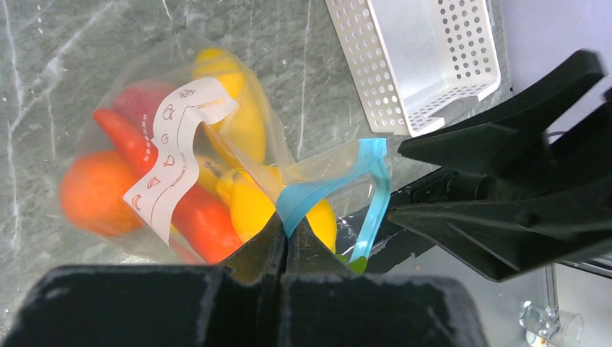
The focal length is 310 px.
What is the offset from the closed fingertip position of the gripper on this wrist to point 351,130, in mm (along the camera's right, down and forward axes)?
(72, -81, 293)

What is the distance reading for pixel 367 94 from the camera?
42.2 cm

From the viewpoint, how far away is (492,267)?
196 millimetres

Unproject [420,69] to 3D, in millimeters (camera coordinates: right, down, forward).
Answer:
(182, -167, 491)

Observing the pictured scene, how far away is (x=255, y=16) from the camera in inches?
14.28

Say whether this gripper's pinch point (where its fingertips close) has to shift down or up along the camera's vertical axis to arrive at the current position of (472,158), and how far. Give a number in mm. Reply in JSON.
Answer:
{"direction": "up", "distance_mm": 30}

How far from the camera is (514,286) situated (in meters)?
0.692

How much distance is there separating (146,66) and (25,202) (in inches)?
6.53

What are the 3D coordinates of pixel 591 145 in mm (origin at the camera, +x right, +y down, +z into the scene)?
(155, -16, 166)

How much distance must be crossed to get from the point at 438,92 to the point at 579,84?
1.167 ft

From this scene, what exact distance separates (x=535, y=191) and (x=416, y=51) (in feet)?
1.169

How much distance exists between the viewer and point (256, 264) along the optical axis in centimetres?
8.0

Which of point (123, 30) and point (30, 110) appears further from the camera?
point (123, 30)

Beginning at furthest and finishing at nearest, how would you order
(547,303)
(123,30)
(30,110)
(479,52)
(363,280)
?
1. (547,303)
2. (479,52)
3. (123,30)
4. (30,110)
5. (363,280)

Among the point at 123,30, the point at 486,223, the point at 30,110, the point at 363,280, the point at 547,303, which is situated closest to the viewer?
the point at 363,280

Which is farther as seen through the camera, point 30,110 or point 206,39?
point 206,39

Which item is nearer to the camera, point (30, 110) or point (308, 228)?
point (308, 228)

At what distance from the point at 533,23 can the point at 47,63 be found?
30.45 inches

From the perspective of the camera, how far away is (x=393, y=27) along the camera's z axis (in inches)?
18.08

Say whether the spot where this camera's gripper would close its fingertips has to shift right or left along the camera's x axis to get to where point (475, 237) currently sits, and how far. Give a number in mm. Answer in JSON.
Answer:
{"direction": "right", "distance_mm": 108}

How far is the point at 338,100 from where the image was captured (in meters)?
0.426

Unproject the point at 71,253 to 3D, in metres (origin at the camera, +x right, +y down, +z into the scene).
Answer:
(-0.224, 0.074, 0.295)

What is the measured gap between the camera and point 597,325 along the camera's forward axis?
0.839 metres

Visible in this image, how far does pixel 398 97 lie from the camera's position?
0.369 m

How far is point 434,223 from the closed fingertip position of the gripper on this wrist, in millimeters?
98

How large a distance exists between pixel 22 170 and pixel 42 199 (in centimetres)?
3.0

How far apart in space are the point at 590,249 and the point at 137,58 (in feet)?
1.227
